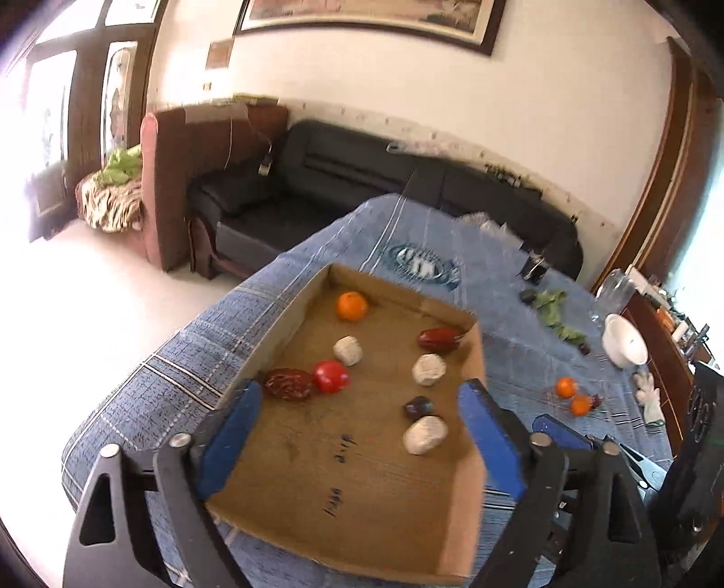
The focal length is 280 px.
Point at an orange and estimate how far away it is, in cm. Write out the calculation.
Position in the image: (352, 306)
Edge pixels: (335, 306), (369, 306)
Size in the image = 369 - 335 = 34 px
True size ≈ 3.8 cm
Depth = focal length * true size / size in the image = 280 * 3.8 / 34 = 31.3 cm
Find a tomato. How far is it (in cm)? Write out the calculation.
Position in the image: (331, 376)
Edge pixels: (313, 380), (348, 372)
Size in the image = sqrt((348 - 313)^2 + (380 - 372)^2) = 36 px
True size ≈ 3.1 cm
Depth = focal length * true size / size in the image = 280 * 3.1 / 36 = 24.1 cm
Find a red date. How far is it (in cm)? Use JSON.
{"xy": [438, 339], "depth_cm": 30.9}
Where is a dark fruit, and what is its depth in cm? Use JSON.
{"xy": [417, 407], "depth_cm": 23.0}
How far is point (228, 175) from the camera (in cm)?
123.5
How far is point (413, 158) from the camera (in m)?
1.27
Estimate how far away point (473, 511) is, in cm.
15.3
